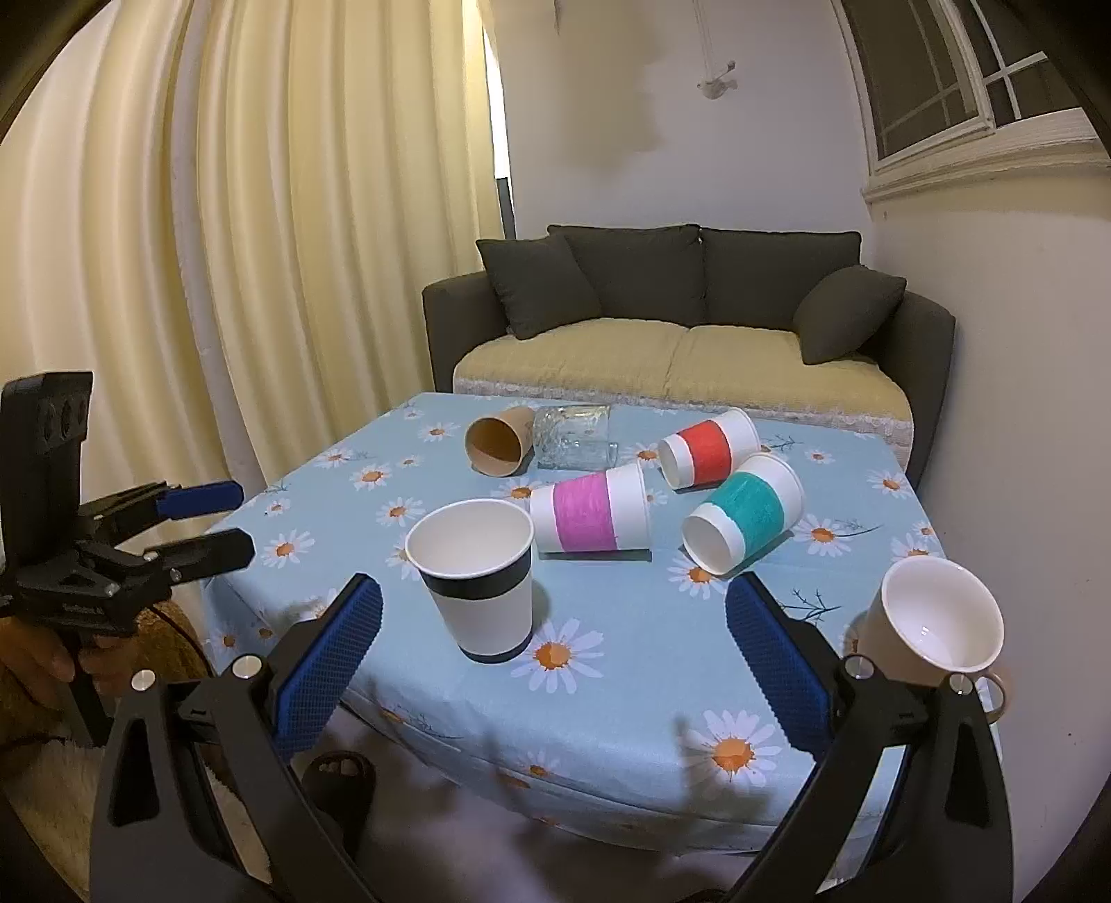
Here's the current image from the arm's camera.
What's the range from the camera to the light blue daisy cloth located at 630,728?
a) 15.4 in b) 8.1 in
b
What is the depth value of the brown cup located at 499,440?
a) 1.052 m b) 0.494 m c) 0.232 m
b
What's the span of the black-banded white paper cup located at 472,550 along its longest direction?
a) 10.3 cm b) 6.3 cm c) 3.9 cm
a
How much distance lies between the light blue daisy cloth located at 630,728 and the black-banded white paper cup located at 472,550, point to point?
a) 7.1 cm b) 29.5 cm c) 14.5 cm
c
